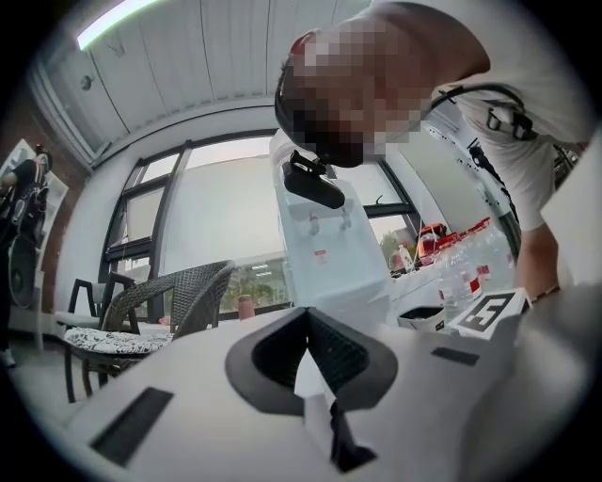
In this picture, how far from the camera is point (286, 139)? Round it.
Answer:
Looks like 0.63m.
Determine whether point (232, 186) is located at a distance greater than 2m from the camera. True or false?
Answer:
false
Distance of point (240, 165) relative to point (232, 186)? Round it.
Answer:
It's about 0.33m.
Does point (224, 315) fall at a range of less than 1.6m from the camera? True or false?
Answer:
true
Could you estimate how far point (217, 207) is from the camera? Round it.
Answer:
That's 1.16m.
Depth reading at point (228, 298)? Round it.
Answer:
It's 0.90m away.
